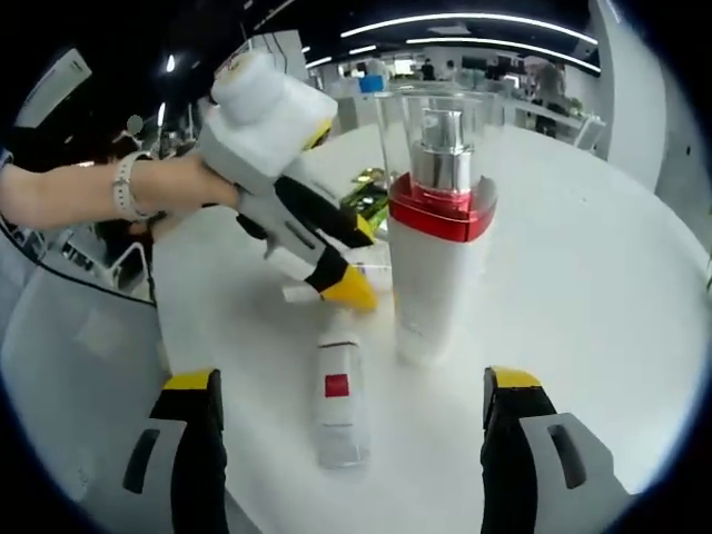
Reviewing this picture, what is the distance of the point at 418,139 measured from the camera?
0.065 metres

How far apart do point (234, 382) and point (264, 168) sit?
171mm

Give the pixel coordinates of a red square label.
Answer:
(336, 385)

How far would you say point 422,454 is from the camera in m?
0.112

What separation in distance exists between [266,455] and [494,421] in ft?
0.495

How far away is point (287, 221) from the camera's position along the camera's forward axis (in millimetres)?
149

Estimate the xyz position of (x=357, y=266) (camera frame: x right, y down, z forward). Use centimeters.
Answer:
(0.4, -0.2, 20.4)

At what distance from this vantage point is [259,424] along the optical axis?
5.54 inches

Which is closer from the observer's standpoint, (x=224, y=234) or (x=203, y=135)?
(x=203, y=135)

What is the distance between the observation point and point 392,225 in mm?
92

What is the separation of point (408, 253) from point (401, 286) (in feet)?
0.080

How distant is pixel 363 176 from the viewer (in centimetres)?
40.4

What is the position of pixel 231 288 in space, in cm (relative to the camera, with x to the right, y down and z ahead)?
(-14.3, 2.4, 25.4)

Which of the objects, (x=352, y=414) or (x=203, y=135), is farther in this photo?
(x=352, y=414)

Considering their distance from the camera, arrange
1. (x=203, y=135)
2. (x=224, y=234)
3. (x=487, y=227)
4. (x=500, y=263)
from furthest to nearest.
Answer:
(x=224, y=234)
(x=500, y=263)
(x=203, y=135)
(x=487, y=227)

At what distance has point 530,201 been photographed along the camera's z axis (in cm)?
27.7

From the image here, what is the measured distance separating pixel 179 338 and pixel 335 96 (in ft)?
11.667

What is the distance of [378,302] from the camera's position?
207mm
